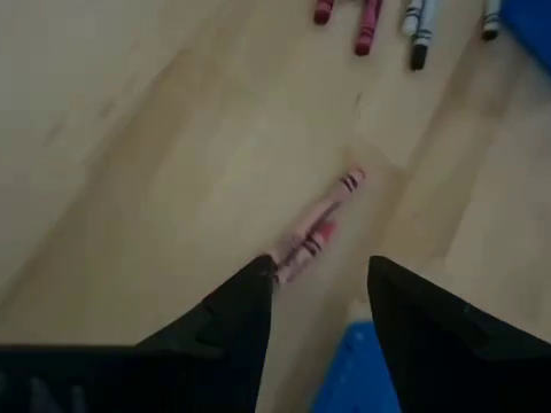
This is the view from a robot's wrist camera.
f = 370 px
> Give the 3D distance separating point (x=108, y=158) and point (x=543, y=265). (in centimeters)
A straight line from point (x=108, y=158) to point (x=543, y=265) would be 28.8 cm long.
> How far does point (x=108, y=158) lie from the point of view of this shot? (in centimeters)
Point (x=108, y=158) sits 15.9 cm from the camera.
> How far away from the viewer does point (x=543, y=265) sit? (in centimeters)
Point (x=543, y=265) has a depth from the camera of 25.7 cm.
